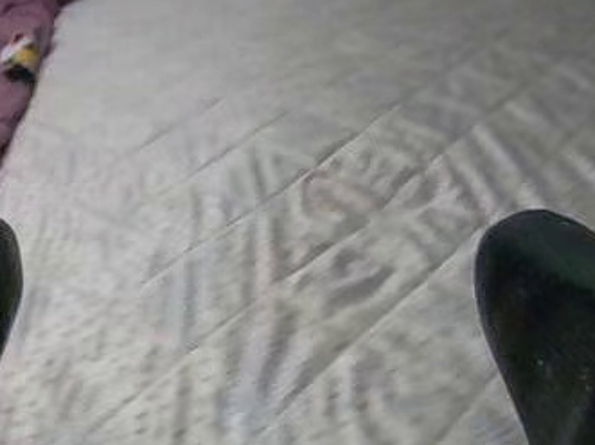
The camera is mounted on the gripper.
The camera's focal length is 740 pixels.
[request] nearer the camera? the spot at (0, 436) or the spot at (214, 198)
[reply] the spot at (0, 436)
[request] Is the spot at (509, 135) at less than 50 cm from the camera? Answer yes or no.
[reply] no
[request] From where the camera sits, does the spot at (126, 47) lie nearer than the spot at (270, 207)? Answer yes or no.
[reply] no
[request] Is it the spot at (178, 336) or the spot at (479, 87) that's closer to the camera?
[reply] the spot at (178, 336)
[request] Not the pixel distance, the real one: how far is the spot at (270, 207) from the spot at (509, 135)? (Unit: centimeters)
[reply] 27.3 cm
